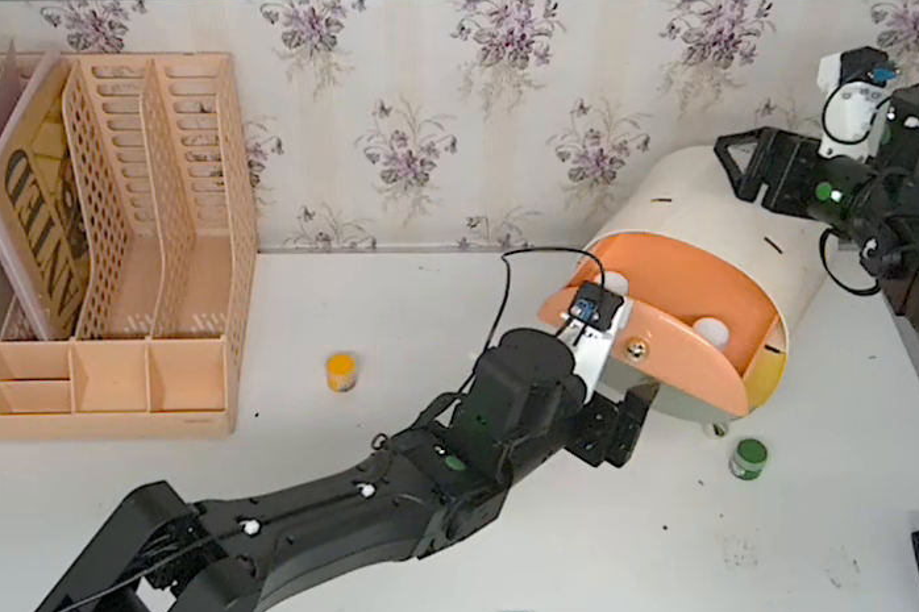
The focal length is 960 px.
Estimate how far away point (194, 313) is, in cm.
117.3
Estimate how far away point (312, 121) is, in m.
1.135
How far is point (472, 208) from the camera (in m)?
1.231
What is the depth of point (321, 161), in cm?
117.1
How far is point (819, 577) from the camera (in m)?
0.951
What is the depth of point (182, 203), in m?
1.177
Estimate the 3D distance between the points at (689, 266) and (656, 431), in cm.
22.6
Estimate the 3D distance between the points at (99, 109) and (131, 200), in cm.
13.6
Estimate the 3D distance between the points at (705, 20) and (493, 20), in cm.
23.1
